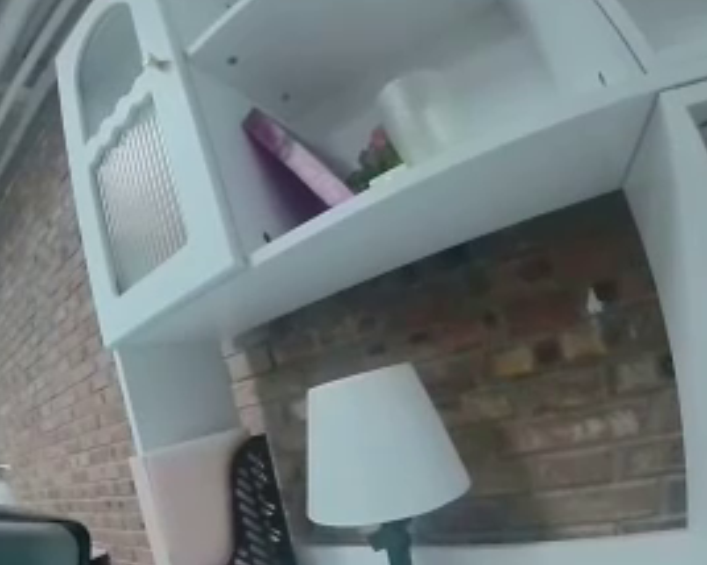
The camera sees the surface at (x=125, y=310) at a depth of 19.8 inches.
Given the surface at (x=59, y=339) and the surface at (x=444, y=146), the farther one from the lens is the surface at (x=59, y=339).
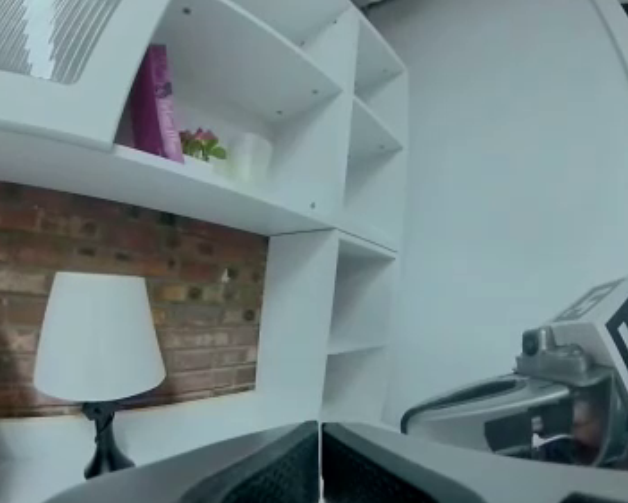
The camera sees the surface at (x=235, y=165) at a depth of 17.0 inches.
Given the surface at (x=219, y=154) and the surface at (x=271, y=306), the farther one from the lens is the surface at (x=271, y=306).
